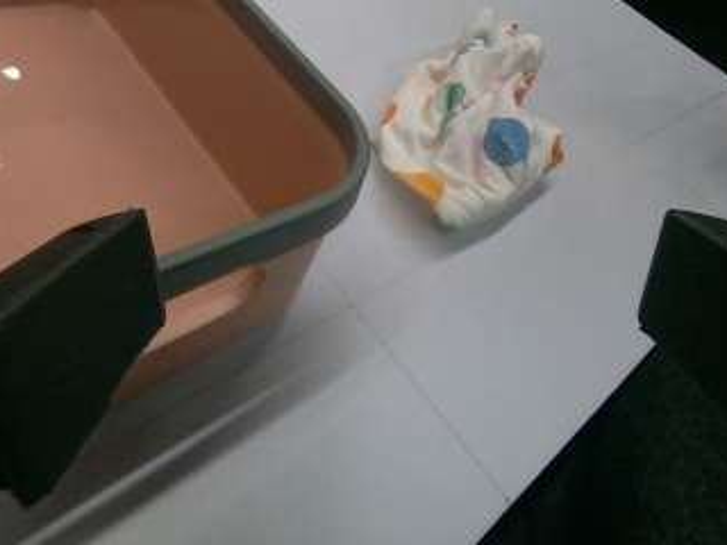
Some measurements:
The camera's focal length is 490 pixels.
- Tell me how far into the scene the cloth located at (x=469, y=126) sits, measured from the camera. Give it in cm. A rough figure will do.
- roughly 28 centimetres
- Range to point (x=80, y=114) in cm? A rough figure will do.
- roughly 25 centimetres
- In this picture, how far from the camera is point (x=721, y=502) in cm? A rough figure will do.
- roughly 22 centimetres
